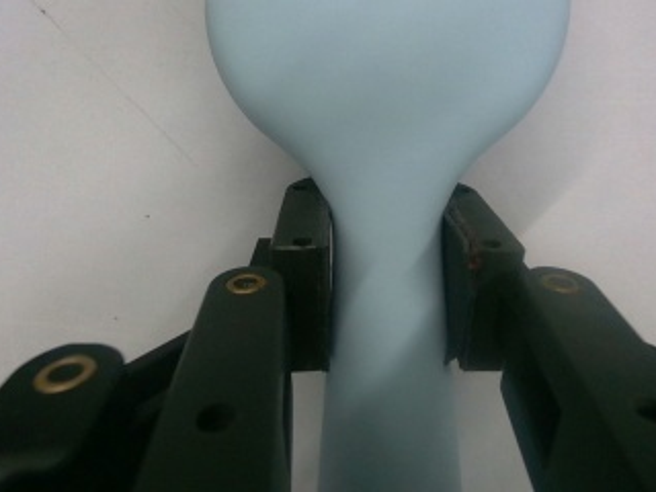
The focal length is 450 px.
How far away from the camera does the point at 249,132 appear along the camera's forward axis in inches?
5.15

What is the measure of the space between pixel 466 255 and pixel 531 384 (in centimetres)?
2.4

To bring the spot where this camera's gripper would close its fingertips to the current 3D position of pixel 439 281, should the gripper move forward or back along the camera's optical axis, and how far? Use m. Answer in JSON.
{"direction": "back", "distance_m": 0.018}

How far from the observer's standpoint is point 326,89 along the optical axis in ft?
0.25

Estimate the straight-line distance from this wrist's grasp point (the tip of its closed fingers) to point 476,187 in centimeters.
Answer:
3.4

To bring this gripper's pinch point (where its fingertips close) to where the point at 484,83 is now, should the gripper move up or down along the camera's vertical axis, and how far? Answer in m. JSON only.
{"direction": "up", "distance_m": 0.023}

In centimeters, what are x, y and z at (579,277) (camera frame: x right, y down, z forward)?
(4.6, 0.6, 7.8)

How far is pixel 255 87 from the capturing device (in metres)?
0.08

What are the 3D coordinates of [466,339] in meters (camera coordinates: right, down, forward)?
(0.025, 0.017, 0.078)

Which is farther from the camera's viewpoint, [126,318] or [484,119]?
[126,318]

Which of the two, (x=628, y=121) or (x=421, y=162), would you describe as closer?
(x=421, y=162)

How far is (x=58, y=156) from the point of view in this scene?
13.6 cm

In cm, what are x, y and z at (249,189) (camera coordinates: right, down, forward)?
(-2.2, -1.6, 12.7)

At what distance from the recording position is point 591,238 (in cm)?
11.4

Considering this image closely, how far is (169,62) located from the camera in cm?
13.8

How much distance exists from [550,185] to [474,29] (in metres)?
0.06

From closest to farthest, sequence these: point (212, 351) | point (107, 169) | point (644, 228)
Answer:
point (212, 351)
point (644, 228)
point (107, 169)

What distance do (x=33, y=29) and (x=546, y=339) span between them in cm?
17.1

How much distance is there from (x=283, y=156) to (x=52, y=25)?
3.48 inches

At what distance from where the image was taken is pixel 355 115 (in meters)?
0.08

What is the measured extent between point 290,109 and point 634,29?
0.374ft

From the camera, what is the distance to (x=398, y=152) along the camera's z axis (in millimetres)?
78

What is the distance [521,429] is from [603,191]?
76mm

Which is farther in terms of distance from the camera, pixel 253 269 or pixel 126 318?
pixel 126 318

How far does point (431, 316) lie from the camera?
0.09 meters

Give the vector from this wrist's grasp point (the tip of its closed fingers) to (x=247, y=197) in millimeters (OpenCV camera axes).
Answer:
(-34, -9, 20)

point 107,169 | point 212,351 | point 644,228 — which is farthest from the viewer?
point 107,169
